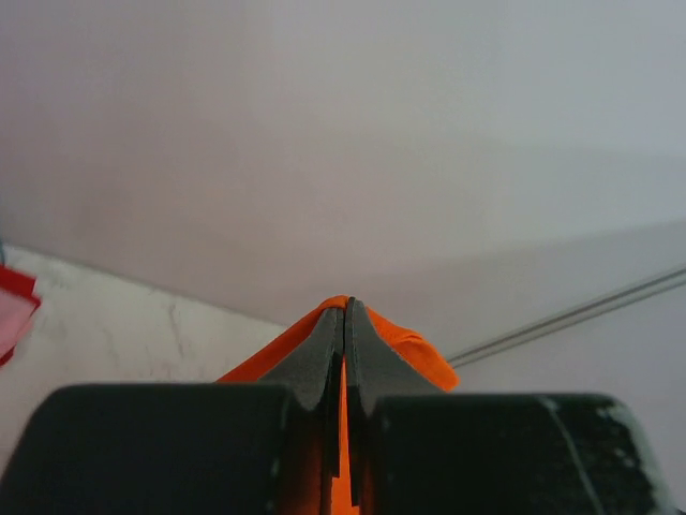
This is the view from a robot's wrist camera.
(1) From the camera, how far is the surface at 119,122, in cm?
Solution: The camera is 41 cm from the surface at 119,122.
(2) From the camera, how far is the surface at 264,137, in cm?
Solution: The camera is 44 cm from the surface at 264,137.
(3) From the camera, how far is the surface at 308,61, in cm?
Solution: The camera is 37 cm from the surface at 308,61.
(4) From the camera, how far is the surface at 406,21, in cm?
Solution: The camera is 35 cm from the surface at 406,21.
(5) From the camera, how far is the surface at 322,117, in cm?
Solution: The camera is 43 cm from the surface at 322,117.
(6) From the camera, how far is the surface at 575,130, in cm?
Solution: The camera is 47 cm from the surface at 575,130.
